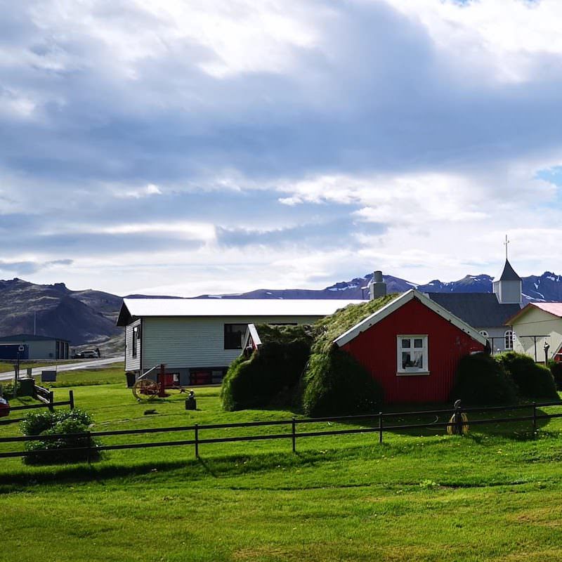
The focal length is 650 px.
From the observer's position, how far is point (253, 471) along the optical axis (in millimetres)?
15500

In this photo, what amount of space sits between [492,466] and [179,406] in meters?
17.5

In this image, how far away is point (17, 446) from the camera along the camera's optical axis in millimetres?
19703

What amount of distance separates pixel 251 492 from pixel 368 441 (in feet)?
17.7

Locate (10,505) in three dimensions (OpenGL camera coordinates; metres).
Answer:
(-5.19, -4.30, -12.45)

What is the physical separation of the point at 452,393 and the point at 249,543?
17.4 metres

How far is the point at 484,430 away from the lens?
1912 centimetres

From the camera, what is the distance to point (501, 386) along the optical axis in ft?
80.9

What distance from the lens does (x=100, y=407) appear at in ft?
99.6

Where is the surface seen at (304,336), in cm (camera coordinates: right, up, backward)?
(103, -245, -2848)

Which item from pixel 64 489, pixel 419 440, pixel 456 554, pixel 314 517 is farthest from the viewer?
pixel 419 440

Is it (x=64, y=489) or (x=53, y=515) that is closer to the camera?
(x=53, y=515)

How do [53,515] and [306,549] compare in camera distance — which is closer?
[306,549]

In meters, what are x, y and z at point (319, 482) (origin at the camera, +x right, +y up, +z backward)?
(0.83, -4.36, -14.01)

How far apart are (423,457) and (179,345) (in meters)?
31.2

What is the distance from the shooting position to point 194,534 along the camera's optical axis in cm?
1047

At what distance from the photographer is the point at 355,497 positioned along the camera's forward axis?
41.5 feet

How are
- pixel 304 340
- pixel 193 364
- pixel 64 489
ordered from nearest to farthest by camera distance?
pixel 64 489 → pixel 304 340 → pixel 193 364

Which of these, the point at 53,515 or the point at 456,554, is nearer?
the point at 456,554

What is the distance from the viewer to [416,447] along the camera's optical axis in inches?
674

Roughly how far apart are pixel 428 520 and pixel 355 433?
8828mm

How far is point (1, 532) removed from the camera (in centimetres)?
1064

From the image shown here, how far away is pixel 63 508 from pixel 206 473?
3.99 meters
